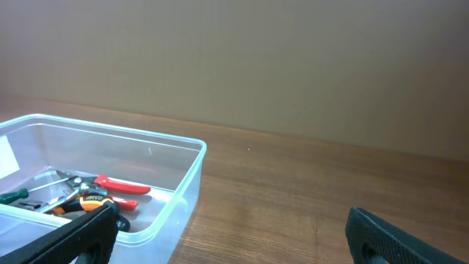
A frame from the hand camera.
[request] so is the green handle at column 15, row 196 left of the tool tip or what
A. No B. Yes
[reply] B.
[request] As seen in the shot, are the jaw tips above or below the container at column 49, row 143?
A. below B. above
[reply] A.
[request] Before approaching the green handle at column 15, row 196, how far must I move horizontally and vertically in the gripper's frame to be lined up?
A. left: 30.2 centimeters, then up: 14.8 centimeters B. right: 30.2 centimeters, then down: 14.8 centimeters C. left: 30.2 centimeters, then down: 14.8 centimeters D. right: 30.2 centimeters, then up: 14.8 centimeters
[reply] C.
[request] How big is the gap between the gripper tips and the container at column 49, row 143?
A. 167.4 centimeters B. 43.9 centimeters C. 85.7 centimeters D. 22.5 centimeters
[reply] B.
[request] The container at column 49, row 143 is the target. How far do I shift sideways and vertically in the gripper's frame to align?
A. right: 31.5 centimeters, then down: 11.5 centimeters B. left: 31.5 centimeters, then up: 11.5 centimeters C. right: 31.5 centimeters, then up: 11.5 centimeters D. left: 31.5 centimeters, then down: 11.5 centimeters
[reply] D.
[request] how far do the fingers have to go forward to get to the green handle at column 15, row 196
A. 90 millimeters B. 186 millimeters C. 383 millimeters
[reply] B.
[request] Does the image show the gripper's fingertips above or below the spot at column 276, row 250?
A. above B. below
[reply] A.
